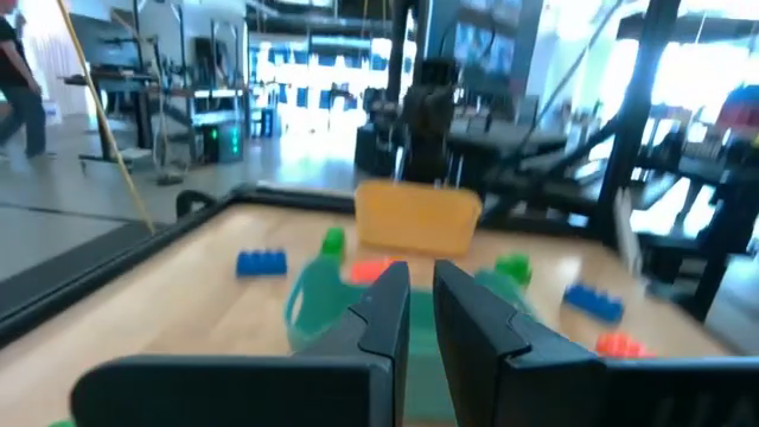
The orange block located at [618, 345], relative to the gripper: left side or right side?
right
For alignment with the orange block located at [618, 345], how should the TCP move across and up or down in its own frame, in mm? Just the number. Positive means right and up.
[229, -200]
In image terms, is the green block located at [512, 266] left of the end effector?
No
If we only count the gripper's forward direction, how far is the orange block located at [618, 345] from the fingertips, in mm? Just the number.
225
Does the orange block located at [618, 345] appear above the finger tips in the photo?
No
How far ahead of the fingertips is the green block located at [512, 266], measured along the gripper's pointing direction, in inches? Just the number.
14.6
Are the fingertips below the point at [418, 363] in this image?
No
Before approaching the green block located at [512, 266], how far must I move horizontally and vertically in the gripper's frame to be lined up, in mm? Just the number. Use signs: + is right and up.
[165, -185]
